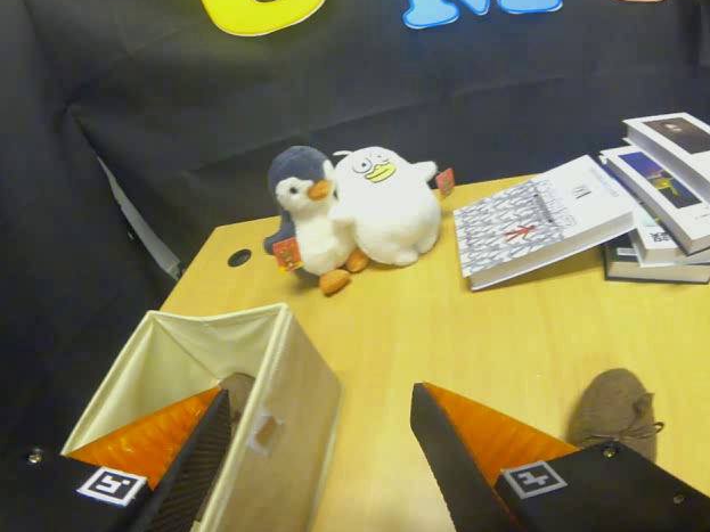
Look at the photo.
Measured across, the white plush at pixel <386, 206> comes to 15.5 cm.
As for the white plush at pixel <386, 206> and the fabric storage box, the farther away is the white plush.
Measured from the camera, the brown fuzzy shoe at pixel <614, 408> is 21.5 cm away.
